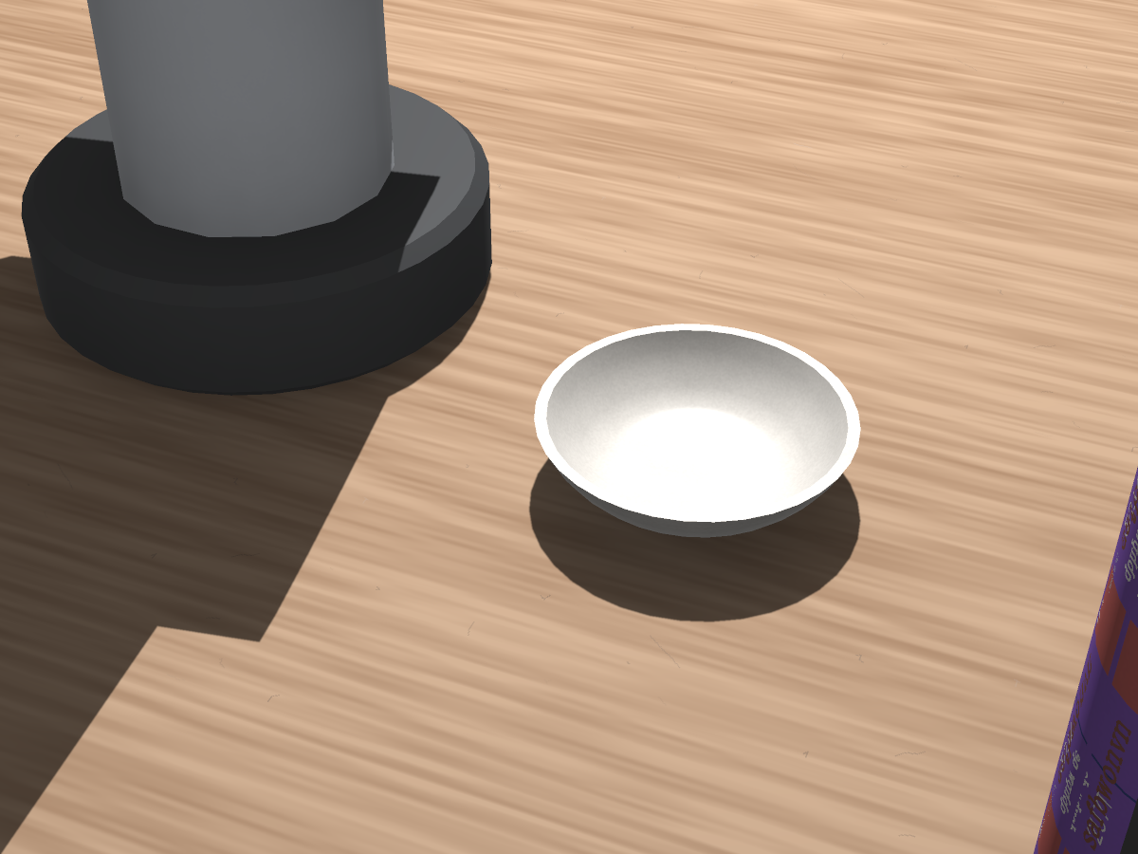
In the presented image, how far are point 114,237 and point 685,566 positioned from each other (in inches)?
7.05

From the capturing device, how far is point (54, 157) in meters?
0.485

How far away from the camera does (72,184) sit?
47.3cm

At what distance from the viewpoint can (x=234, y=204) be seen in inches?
17.50

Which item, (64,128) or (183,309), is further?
(64,128)

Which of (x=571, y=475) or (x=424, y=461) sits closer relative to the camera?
(x=571, y=475)

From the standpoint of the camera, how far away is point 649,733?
358 millimetres

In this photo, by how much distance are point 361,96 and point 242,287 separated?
0.062 metres

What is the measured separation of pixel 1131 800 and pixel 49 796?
0.211 meters

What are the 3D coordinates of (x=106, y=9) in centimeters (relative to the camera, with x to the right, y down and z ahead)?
(-11.7, -10.5, 42.4)

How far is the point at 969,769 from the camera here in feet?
1.149

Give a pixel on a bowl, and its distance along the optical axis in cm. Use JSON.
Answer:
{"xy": [696, 428], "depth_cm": 43.5}

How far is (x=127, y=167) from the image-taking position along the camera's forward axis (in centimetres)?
45.5

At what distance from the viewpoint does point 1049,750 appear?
1.163ft

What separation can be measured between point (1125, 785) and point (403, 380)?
0.239 m

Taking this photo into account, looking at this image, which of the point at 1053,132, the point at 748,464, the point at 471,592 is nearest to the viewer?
the point at 471,592

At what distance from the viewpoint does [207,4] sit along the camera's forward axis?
410 mm

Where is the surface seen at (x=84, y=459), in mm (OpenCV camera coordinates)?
(-124, 8, 431)
